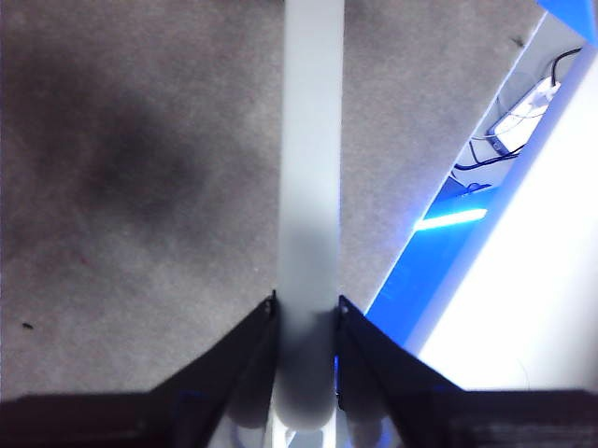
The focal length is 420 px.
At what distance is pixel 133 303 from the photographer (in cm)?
22.7

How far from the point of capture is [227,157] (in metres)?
0.234

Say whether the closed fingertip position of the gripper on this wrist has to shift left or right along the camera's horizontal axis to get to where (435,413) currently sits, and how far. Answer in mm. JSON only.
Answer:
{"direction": "right", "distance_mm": 18}

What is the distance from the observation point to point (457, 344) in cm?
26.1

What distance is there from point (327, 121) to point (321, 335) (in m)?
0.058

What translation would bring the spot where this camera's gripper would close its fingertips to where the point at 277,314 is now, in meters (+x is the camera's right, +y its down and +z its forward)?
(-0.008, -0.002, -0.017)

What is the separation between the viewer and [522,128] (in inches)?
42.83

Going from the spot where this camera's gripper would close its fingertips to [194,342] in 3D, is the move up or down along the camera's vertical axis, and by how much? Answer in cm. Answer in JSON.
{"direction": "down", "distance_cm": 3.7}

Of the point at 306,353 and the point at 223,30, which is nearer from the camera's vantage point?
the point at 306,353

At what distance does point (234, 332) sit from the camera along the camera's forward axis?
0.104 meters

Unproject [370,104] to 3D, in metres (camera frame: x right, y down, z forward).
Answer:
(0.037, -0.070, 0.247)

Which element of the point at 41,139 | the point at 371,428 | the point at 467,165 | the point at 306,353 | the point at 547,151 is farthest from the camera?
the point at 467,165

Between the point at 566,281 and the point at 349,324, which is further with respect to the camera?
the point at 566,281

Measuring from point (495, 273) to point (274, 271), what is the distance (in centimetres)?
13.8

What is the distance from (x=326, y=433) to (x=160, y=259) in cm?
14.5

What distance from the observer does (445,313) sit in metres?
0.256

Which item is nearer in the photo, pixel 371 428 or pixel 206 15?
pixel 371 428

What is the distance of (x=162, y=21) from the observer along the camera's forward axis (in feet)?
0.753

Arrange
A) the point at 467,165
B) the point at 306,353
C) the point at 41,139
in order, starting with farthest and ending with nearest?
the point at 467,165 → the point at 41,139 → the point at 306,353

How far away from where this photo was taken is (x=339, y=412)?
13.3cm

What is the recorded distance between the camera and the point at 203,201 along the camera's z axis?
23.2 cm

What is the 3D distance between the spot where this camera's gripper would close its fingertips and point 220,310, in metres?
0.113

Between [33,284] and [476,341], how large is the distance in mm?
254

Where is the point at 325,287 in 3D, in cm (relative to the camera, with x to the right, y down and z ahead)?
(0.5, 1.7, 11.4)

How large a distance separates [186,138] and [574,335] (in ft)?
0.927

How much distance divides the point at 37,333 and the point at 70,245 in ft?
0.159

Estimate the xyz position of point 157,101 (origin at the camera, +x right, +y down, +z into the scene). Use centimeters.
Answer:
(-8.0, -6.6, 22.9)
